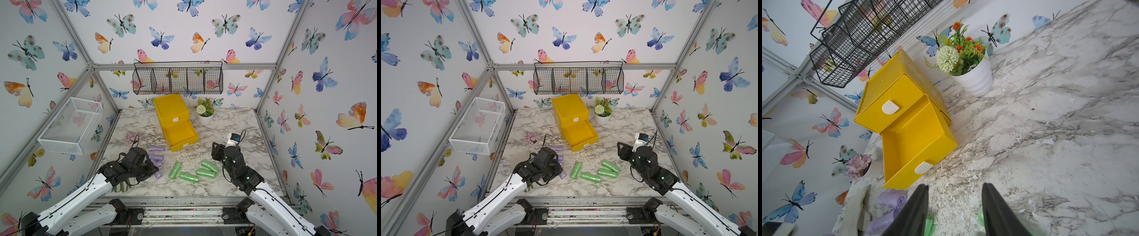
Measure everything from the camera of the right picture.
What's the forward offset of the yellow drawer at (912, 139) from the fingertips along the tool axis?
a: 7 in
b: 11 in
c: 23 in
d: 16 in
b
do i go right to grab the yellow drawer at (912, 139)?
a: No
b: Yes
a
